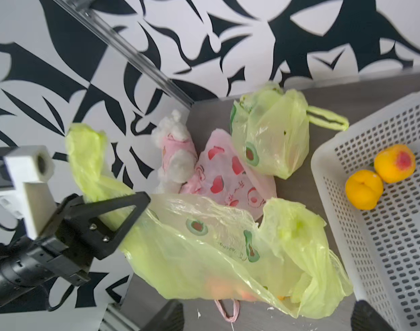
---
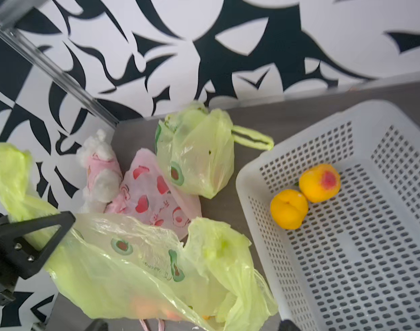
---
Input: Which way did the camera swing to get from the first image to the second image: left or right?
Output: Right.
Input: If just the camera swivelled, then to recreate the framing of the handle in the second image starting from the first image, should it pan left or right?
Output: Right.
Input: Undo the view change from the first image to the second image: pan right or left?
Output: Left.
